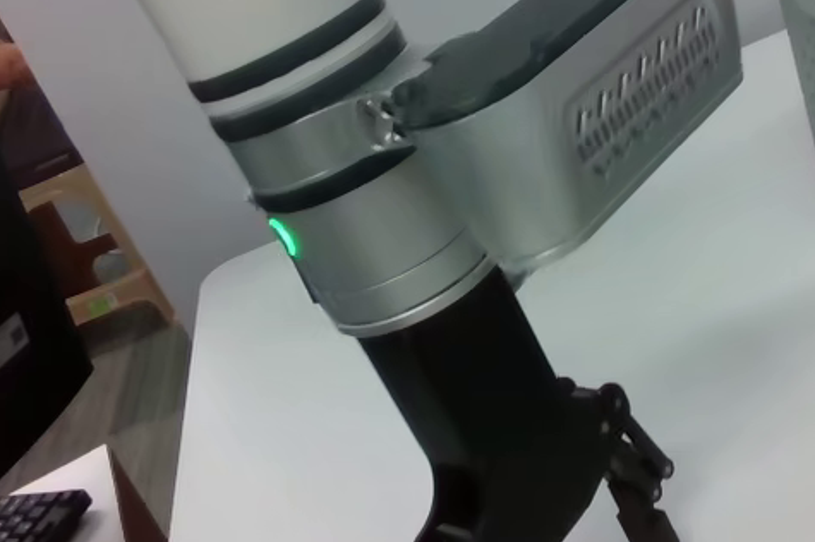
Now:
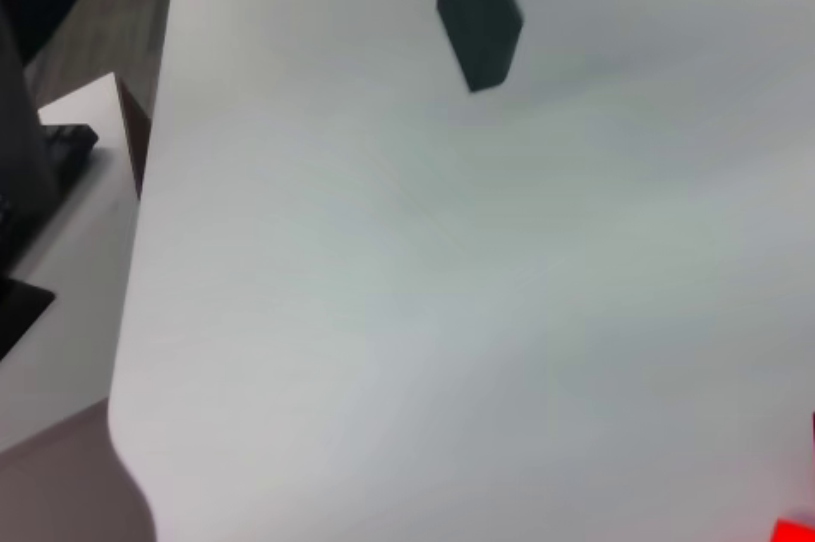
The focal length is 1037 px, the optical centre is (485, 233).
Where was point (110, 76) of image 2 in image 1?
[103, 447]
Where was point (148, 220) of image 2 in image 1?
[179, 535]
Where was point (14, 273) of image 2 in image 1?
out of view
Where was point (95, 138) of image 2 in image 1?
[89, 501]
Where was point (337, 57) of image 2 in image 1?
[327, 404]
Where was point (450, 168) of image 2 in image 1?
[416, 477]
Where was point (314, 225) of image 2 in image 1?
[314, 526]
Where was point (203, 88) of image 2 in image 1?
[221, 433]
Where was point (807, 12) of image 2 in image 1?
[659, 356]
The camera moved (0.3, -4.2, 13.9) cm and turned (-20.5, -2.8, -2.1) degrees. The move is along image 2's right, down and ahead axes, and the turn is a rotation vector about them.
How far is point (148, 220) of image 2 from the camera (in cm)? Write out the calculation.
Same point in image 1: (179, 535)
Lens distortion: small
With the camera's turn undone = (179, 535) rotated by (20.5, 2.8, 2.1) degrees = (240, 144)
Shift in x = 240 - 148 = 92 px
Pixels from centre = 240 - 485 = -245 px
Depth = (focal length * move right - pixels from centre * move ahead) / shift = (1037 * 0.3 - (-245) * 13.9) / 92 = (311.1 - (-3405.5)) / 92 = 3716.6 / 92 = 40.4 cm
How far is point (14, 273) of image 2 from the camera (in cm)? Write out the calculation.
Same point in image 1: out of view, so can't triangulate
Estimated depth ~ 74.8 cm
